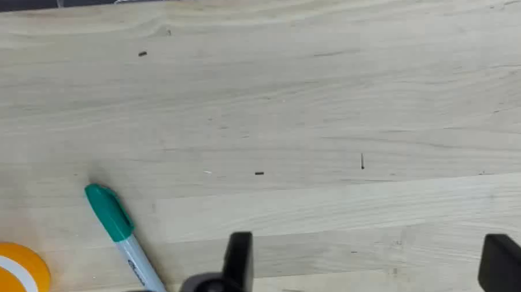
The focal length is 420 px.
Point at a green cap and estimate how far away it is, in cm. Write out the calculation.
Position in the image: (115, 220)
Endpoints: (93, 183), (125, 238)
Size in pixels = √((125 − 93)² + (238 − 183)²) = 64 px
Real size ≈ 5.1 cm
Distance from the camera = focal length × real size ÷ size in pixels = 420 × 5.1 ÷ 64 = 33.5 cm
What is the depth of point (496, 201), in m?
0.368
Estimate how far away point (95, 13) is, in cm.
30.8
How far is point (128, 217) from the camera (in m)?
0.360
